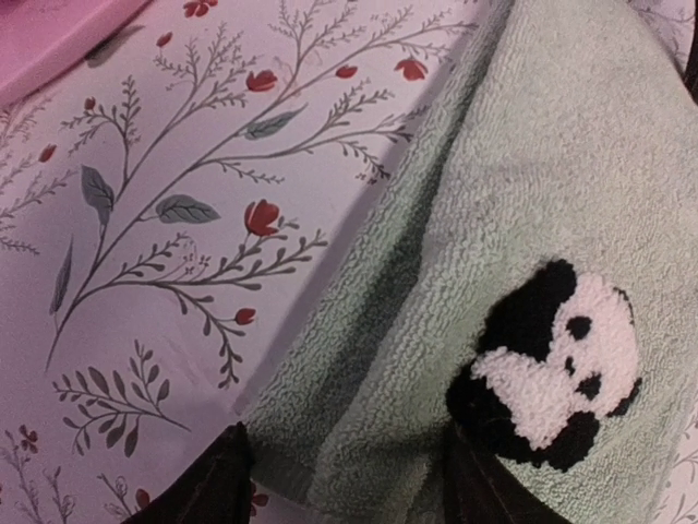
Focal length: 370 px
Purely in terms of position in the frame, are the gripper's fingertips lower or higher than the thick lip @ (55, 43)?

Lower

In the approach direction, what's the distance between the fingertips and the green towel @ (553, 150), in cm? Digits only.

4.2

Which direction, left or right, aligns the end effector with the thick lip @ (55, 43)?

left

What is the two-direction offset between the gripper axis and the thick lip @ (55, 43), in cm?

left: 11.2, up: 12.0

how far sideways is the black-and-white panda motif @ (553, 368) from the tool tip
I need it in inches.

right: 2.1

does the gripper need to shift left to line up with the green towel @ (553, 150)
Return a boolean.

False

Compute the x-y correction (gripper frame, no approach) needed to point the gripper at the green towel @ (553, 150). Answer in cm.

right: 6.4, up: 7.4

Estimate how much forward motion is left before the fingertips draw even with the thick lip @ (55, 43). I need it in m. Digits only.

0.059

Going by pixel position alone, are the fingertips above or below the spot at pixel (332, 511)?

Above

